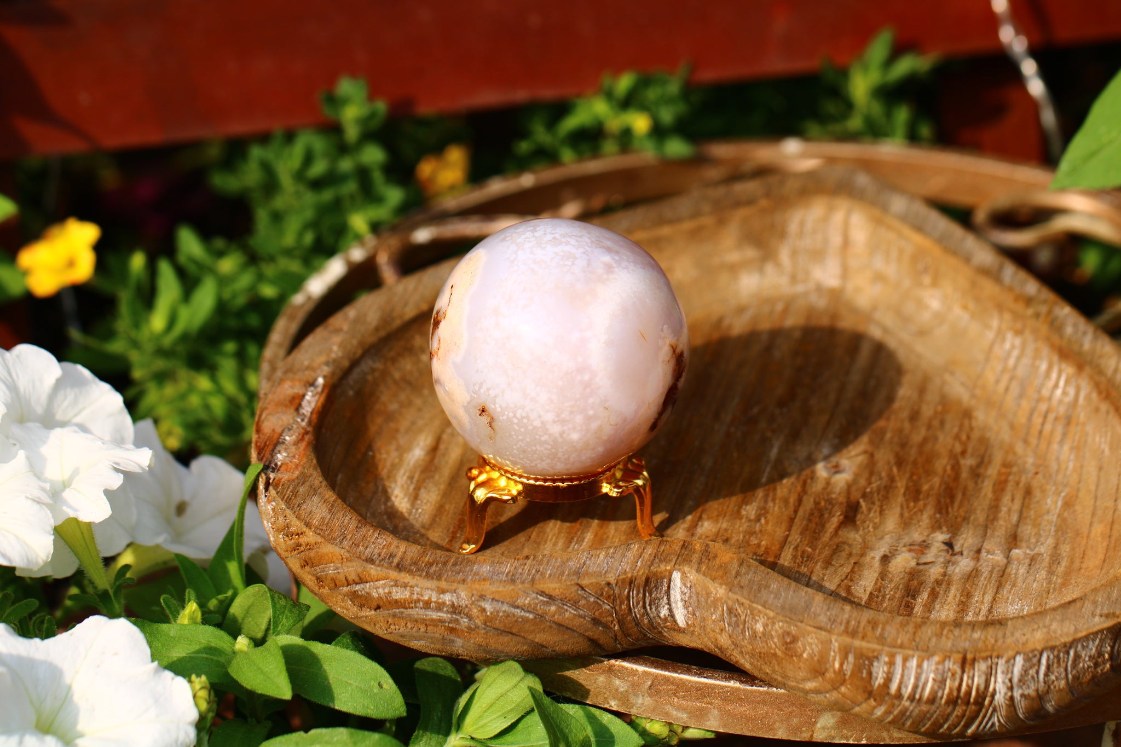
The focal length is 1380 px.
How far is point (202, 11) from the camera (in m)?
0.513
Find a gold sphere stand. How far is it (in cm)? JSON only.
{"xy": [554, 492], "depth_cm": 33.8}
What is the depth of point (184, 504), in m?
0.381
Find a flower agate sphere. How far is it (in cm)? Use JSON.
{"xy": [557, 348], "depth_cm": 31.2}
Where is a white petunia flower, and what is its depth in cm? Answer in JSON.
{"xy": [195, 508], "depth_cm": 38.2}
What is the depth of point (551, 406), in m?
0.315
